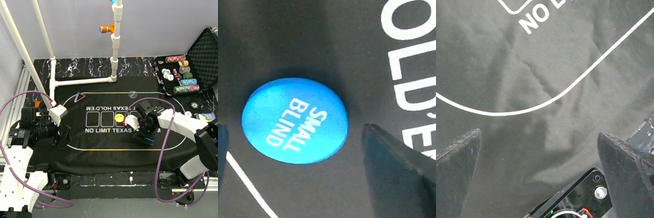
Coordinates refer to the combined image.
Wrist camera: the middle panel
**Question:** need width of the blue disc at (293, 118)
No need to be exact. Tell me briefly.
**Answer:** 5cm or so.

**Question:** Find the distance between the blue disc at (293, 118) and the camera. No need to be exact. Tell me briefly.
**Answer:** Approximately 15cm.

